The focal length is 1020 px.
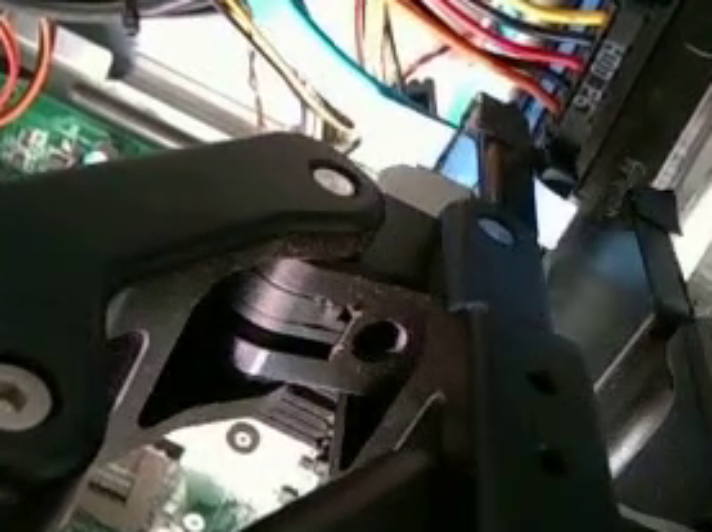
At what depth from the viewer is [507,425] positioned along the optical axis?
0.273 ft

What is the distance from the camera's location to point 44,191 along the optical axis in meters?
0.092

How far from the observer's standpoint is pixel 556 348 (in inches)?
3.78

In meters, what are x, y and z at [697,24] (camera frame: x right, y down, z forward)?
(0.052, -0.037, 0.150)

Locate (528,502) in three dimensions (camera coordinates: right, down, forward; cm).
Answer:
(1.3, 1.8, 7.6)

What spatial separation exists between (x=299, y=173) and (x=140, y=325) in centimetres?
2.7

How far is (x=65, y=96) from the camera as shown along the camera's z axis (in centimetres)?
33.7

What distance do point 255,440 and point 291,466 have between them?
1.6 cm

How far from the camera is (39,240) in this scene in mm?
87

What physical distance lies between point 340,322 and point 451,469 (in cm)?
3.3

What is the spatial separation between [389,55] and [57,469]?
20.4 cm

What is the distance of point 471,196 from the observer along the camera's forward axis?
121mm

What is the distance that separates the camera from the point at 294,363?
11.4 centimetres

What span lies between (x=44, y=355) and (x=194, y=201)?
0.027 metres

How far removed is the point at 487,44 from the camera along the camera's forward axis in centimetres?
15.3

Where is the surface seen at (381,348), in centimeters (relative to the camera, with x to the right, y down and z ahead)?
(0.3, 0.9, 11.7)

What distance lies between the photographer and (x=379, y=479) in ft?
0.273
